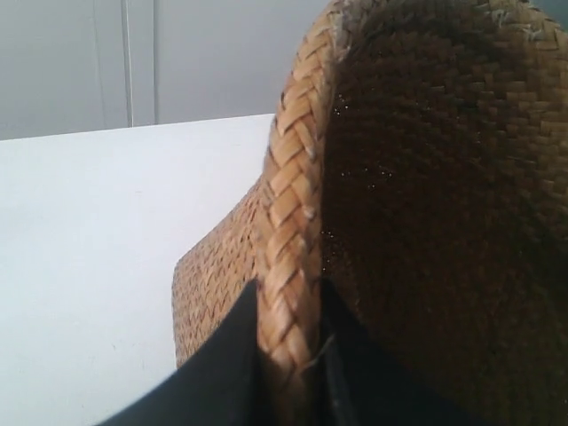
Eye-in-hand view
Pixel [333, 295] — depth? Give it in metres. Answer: 0.103
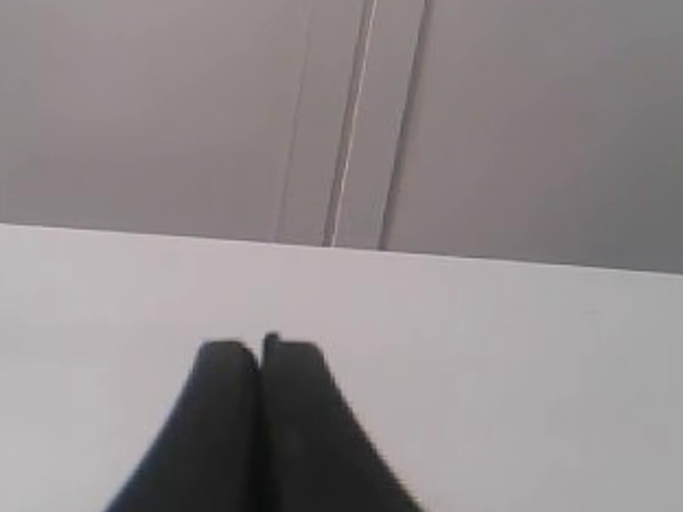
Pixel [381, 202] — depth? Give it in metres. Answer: 1.157
